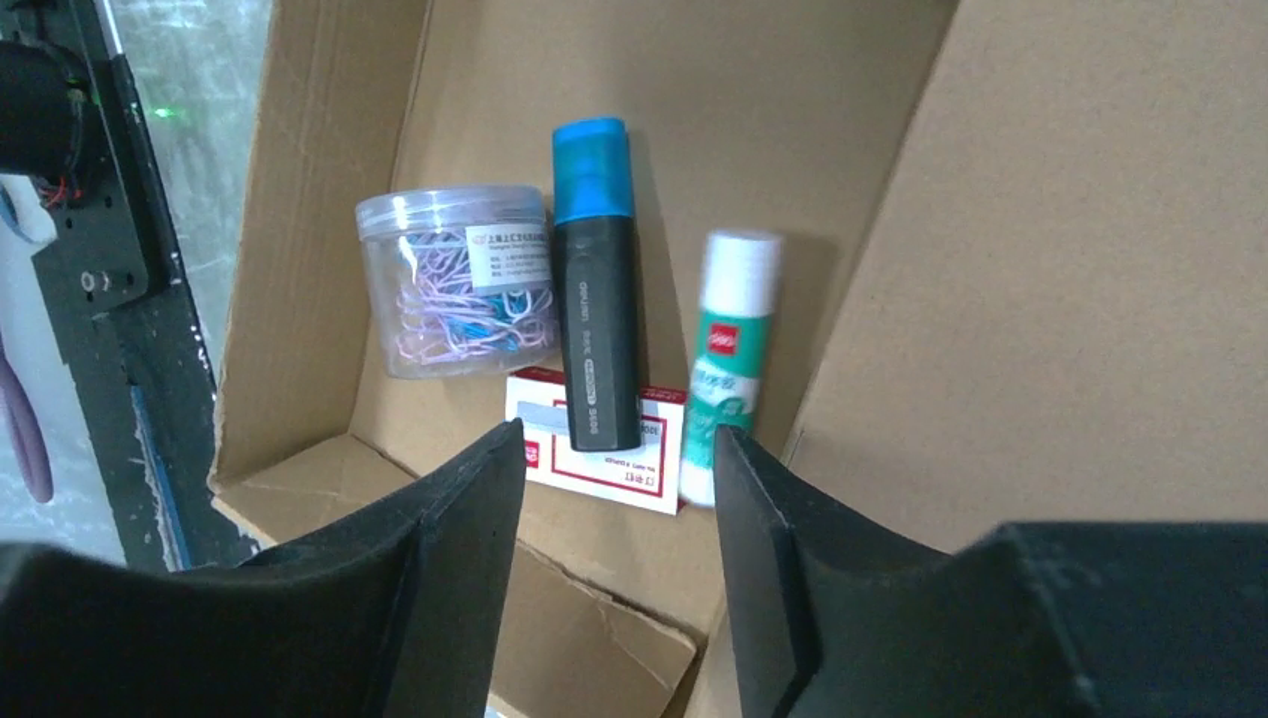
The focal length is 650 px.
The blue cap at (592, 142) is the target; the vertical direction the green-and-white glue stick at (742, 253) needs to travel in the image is up.
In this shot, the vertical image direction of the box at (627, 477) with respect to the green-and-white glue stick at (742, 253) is down.
